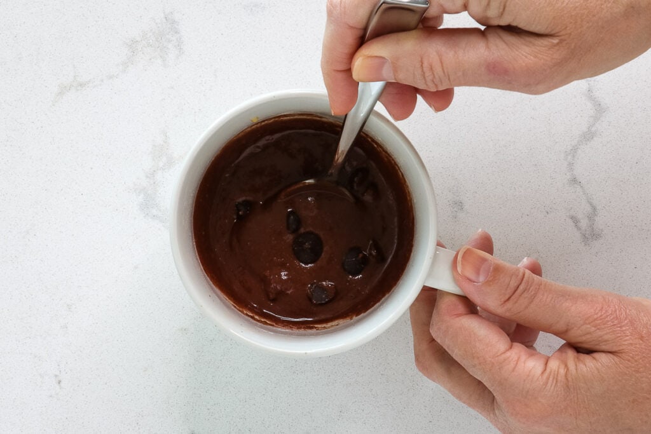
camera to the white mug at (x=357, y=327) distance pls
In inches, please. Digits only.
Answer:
11.0
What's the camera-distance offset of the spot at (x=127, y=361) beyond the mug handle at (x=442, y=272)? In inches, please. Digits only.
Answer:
1.7
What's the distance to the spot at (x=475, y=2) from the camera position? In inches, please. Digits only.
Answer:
9.5
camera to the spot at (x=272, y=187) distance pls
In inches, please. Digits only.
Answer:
12.1
